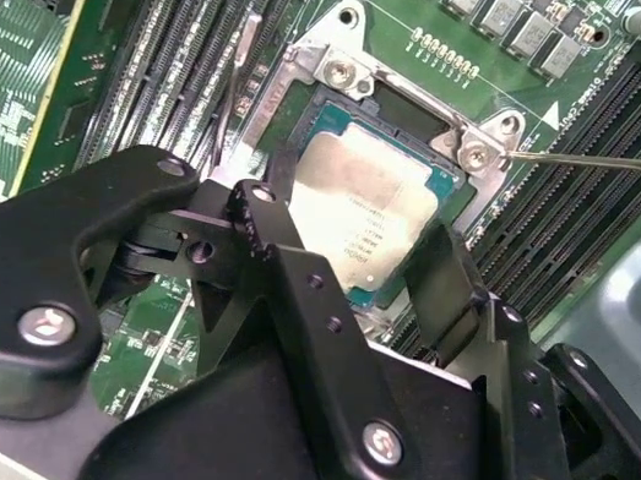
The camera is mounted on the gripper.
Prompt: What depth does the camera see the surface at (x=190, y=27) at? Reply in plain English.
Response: Its depth is about 13.0 cm.

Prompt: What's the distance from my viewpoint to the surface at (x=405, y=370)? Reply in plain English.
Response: Looks like 8.7 cm.

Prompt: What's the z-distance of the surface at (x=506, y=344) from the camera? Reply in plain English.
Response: 9.8 cm from the camera.

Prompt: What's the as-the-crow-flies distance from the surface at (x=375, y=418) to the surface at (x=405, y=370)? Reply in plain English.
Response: That's roughly 2.3 cm.

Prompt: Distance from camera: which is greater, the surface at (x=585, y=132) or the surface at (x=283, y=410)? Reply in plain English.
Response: The farther one is the surface at (x=585, y=132).

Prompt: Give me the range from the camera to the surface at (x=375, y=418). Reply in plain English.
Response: Approximately 6.5 cm.

